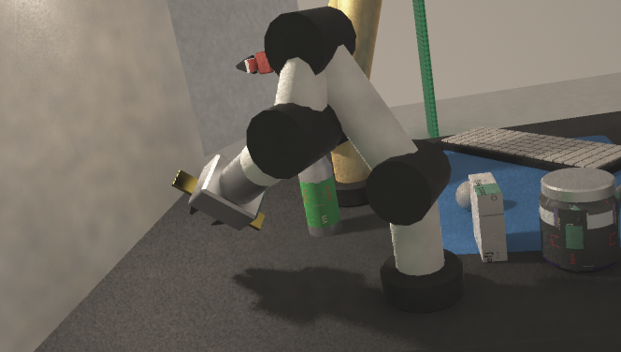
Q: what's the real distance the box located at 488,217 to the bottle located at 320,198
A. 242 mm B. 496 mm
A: A.
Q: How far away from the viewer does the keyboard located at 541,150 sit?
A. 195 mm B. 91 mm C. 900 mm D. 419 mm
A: C.
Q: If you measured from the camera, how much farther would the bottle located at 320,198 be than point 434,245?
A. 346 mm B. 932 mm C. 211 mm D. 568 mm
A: C.
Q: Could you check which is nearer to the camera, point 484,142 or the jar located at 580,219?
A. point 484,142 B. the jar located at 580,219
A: B.
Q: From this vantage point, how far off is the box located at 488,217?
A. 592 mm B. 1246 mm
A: A.
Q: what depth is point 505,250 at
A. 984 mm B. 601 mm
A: B.
